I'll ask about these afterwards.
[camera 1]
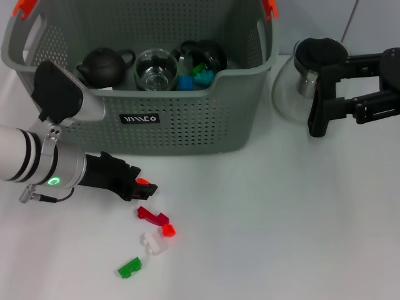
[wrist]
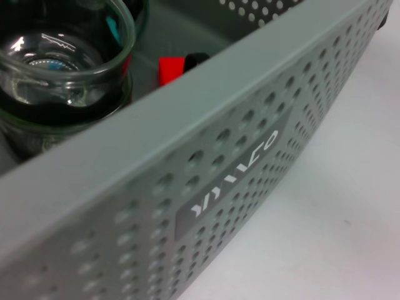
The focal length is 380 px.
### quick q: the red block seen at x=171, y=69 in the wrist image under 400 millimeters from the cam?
yes

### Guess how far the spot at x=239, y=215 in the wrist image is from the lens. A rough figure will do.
about 173 millimeters

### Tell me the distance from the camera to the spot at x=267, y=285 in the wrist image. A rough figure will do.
about 206 millimeters

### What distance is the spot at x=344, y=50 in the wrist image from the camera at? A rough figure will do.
about 149 millimeters

